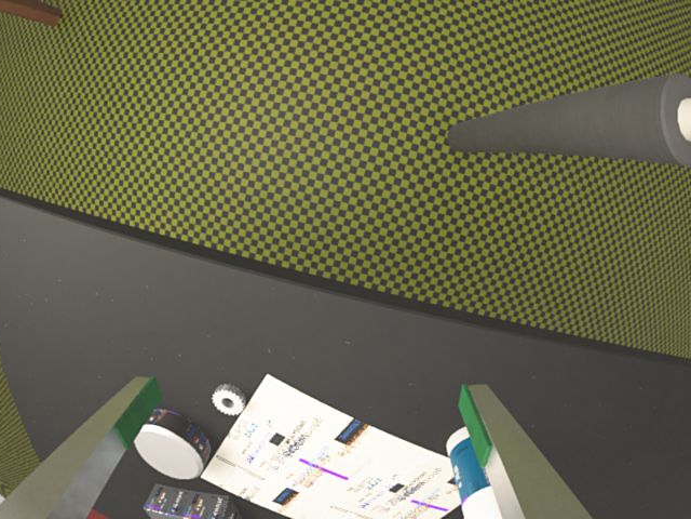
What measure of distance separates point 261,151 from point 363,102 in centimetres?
33.8

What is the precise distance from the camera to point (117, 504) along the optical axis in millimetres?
406

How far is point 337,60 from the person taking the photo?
91.3 centimetres

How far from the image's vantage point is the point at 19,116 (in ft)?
3.141

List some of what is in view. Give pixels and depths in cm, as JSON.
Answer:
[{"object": "gear", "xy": [226, 403], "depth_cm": 30.2}, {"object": "can", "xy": [173, 444], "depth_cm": 28.9}, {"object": "bottle", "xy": [471, 479], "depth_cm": 24.9}]

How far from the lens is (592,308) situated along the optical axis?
3.647 feet

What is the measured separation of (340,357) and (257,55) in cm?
97.7

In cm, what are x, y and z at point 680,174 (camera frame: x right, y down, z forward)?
(138.0, -35.3, 92.9)

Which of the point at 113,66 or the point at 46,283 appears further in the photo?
the point at 113,66

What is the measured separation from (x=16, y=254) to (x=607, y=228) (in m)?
1.533

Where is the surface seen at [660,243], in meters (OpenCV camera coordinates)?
(1.297, -0.065, 1.020)

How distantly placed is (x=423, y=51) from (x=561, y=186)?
626 mm

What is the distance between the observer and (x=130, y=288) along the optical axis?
27.7cm

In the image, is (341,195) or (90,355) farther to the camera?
(341,195)

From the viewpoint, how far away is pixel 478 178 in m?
0.999

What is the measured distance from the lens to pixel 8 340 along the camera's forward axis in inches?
12.38

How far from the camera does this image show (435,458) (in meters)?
0.323
